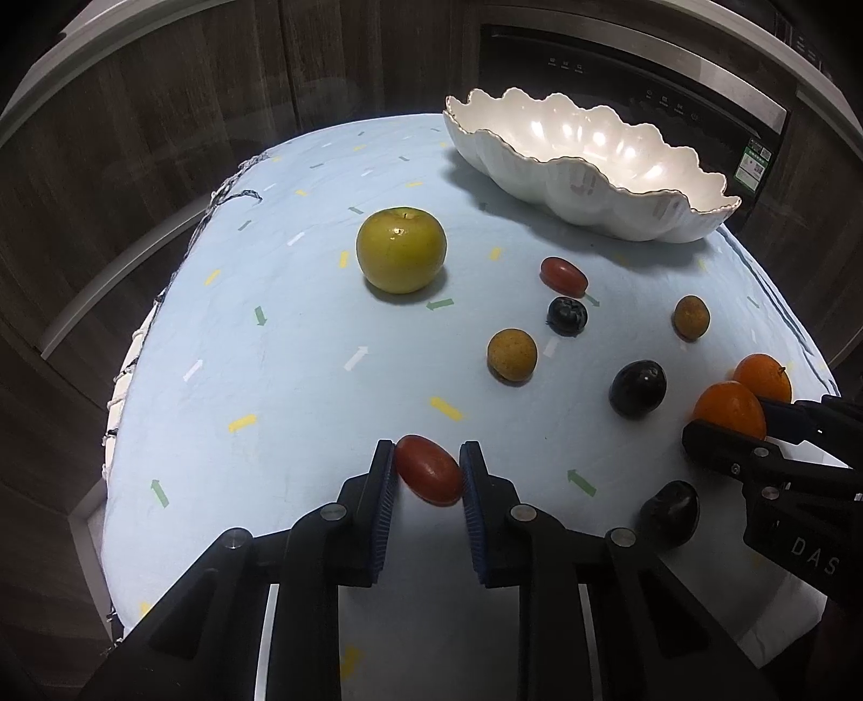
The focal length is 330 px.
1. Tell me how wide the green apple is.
46mm
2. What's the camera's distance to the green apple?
149mm
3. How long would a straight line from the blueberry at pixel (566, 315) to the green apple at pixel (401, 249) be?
88mm
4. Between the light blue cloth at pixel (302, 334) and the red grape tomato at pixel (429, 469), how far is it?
100mm
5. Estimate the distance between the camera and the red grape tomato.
109mm
